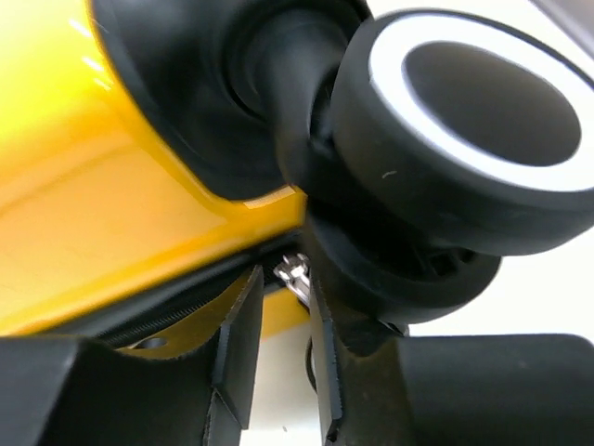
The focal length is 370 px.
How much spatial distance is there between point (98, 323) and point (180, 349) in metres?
0.173

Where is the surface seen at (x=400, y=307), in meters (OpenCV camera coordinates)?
(0.030, 0.025, 0.104)

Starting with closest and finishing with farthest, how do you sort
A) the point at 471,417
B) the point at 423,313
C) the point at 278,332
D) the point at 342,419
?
the point at 471,417
the point at 342,419
the point at 423,313
the point at 278,332

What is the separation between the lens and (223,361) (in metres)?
0.074

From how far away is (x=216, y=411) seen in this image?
0.070 meters

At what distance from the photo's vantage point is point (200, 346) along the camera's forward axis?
2.68 inches

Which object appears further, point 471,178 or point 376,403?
point 471,178

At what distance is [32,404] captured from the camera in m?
0.027

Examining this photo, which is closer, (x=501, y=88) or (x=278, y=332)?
(x=501, y=88)

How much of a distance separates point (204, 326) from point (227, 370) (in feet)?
0.036

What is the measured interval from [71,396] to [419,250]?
9.6cm

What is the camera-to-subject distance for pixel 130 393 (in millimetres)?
41

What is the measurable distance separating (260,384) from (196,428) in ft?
0.596

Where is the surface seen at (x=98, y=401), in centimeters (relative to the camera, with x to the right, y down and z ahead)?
(-2.0, 1.8, 3.6)

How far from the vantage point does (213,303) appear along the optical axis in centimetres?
10.0

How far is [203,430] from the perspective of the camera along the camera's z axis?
0.063m

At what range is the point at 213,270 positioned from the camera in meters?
0.213

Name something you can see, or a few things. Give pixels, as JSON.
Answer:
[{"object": "wheel", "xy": [472, 94]}]
